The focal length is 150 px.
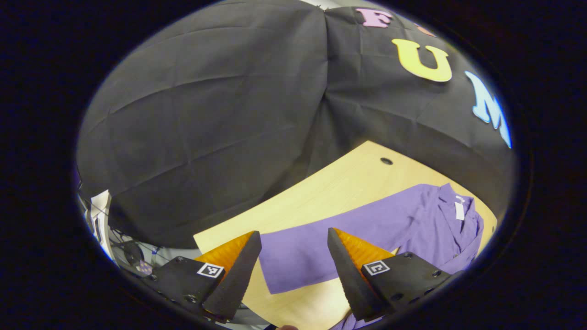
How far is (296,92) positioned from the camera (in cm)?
79.7

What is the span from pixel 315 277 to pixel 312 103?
3.376ft

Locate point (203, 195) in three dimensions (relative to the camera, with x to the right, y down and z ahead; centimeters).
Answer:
(-52.9, 18.3, 74.1)

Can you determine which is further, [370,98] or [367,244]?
[370,98]

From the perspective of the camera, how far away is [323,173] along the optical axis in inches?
17.88

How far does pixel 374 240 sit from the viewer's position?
23.9cm

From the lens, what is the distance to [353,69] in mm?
689

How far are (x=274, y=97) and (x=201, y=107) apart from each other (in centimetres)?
40.3

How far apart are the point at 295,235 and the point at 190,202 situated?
75.3cm

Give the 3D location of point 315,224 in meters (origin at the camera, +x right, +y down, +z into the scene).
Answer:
(0.049, 0.134, 0.288)

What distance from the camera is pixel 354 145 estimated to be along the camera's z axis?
92.9cm

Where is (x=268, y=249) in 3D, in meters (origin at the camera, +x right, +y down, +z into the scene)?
(-0.045, 0.170, 0.233)

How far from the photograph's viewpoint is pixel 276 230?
27.2cm

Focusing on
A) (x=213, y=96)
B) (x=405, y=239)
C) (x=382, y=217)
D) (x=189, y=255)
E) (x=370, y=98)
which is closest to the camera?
(x=405, y=239)

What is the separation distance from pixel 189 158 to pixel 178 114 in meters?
0.260

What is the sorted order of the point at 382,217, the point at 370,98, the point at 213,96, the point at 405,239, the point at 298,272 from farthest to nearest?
the point at 370,98 > the point at 213,96 > the point at 382,217 > the point at 405,239 > the point at 298,272

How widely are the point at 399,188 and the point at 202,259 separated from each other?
20.61 inches

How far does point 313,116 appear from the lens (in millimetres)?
968

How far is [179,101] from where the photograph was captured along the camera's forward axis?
1.484ft

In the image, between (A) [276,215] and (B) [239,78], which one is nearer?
(A) [276,215]

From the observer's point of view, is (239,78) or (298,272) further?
(239,78)

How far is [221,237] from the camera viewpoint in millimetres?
240

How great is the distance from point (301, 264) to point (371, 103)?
3.046ft
